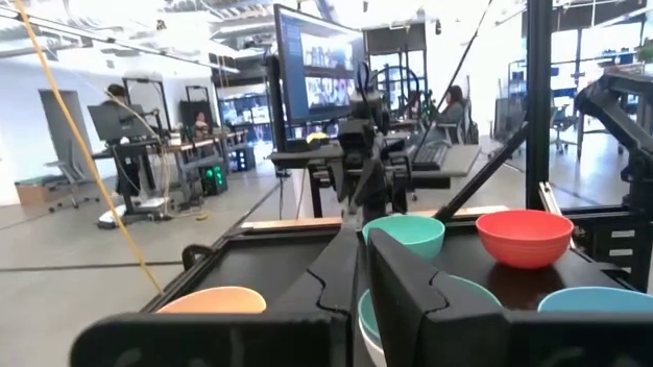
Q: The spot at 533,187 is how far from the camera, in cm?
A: 74.1
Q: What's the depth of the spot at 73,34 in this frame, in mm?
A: 4810
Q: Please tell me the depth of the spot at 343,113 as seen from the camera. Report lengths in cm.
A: 158.7
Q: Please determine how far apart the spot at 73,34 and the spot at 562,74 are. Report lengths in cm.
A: 705.8
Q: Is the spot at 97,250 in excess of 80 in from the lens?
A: yes
